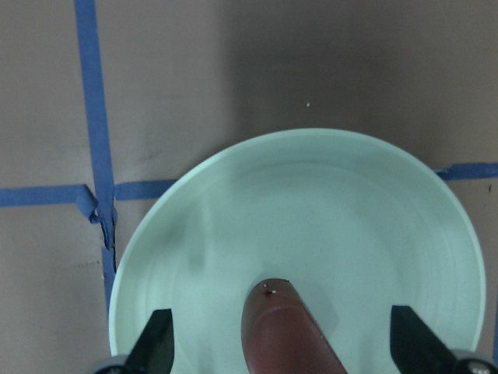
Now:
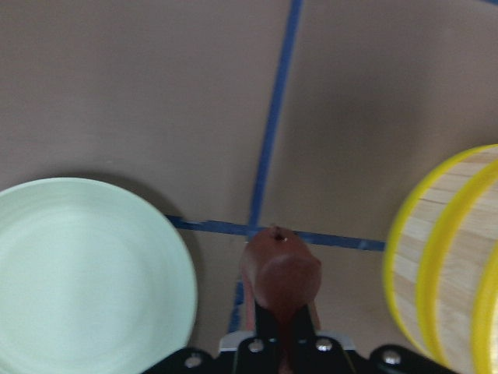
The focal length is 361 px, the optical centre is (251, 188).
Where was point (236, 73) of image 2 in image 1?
out of view
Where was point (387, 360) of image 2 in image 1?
on the gripper
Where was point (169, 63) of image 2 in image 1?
out of view
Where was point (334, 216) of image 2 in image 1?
out of view
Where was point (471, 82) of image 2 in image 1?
out of view
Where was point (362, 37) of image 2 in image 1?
out of view
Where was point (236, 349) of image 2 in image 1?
on the gripper
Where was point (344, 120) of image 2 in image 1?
out of view
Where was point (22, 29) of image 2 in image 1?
out of view
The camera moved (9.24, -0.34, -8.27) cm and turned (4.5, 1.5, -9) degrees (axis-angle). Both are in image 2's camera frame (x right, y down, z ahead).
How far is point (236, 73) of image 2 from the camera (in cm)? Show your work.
Match in image 1: out of view, so can't triangulate
Estimated depth ≈ 28.5 cm
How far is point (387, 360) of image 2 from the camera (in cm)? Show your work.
Match in image 1: it moves with the camera, so can't triangulate
Estimated depth ≈ 10.5 cm
